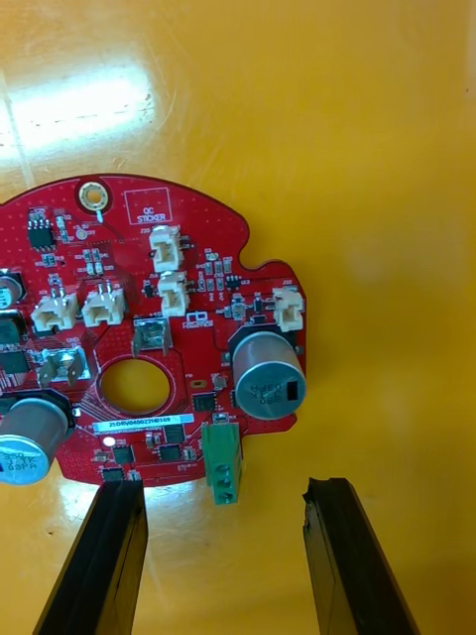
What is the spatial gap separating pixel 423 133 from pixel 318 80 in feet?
0.097

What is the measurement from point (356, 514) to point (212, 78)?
0.344 ft

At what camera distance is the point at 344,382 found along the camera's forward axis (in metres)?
0.114

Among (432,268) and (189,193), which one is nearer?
(189,193)

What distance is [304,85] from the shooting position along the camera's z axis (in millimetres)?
92

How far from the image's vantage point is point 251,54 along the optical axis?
3.55 inches

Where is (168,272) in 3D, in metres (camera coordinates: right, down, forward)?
(-0.014, -0.008, 0.090)

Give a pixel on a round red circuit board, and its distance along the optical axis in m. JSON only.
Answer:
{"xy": [160, 327], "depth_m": 0.096}

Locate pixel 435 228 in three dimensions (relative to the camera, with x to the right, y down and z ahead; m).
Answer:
(0.055, -0.021, 0.103)

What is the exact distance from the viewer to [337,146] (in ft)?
0.316

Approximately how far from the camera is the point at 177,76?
9.1 cm

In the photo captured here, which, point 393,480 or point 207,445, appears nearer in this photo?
point 207,445

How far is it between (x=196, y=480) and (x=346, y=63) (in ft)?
0.399

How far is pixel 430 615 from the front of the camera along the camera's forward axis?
14.1 centimetres

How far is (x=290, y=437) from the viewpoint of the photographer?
0.118 meters

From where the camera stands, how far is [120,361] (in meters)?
0.100
